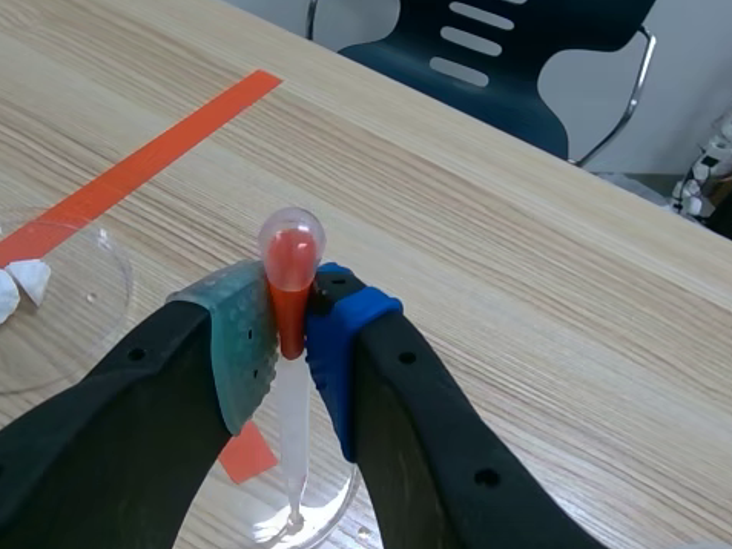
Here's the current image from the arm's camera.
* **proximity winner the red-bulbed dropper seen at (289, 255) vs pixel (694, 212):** The red-bulbed dropper seen at (289, 255)
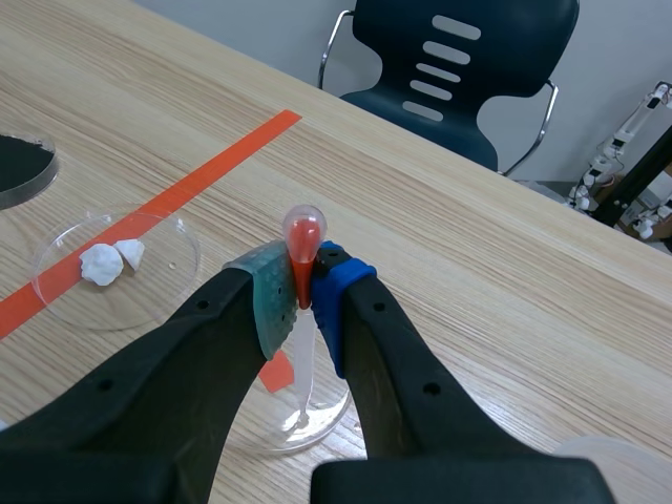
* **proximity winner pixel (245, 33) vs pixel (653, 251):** Pixel (653, 251)
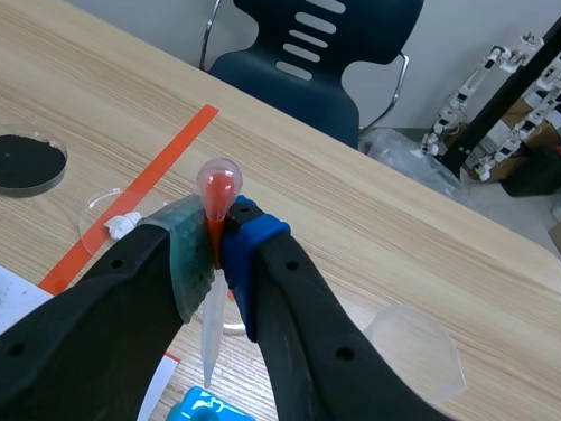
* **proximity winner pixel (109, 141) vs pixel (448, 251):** Pixel (109, 141)
